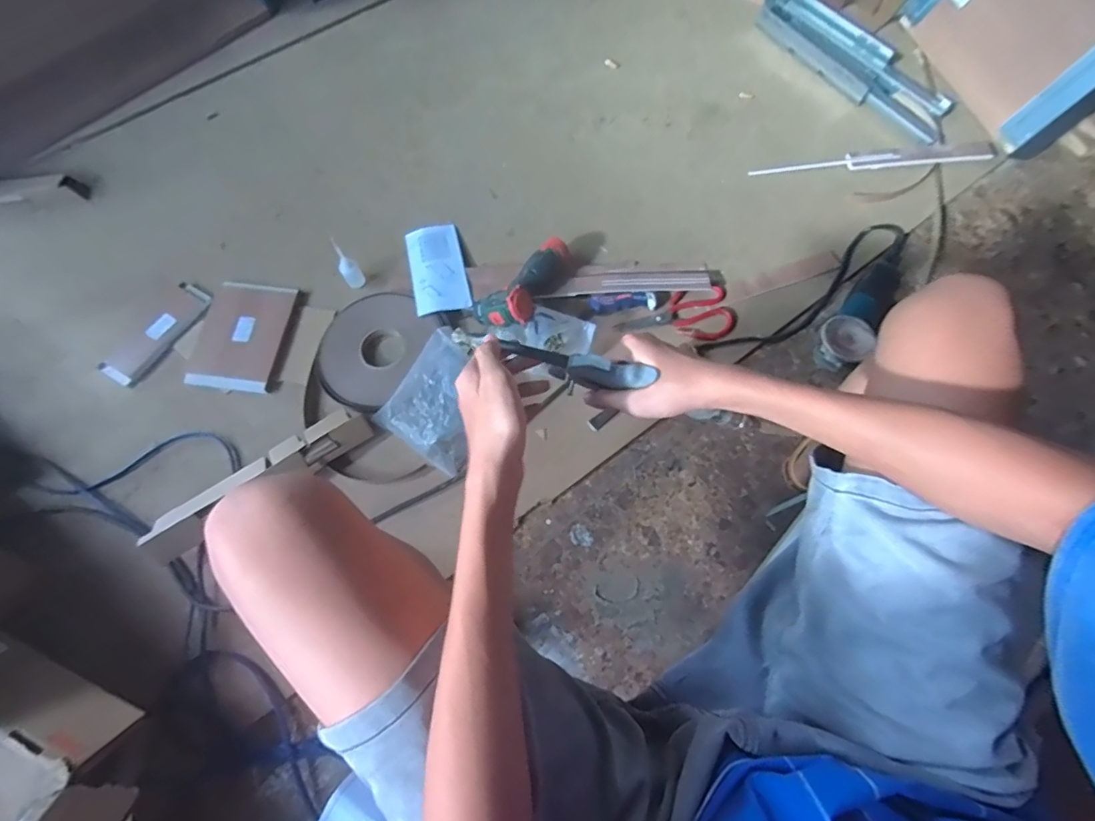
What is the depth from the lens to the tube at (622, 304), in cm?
97.1
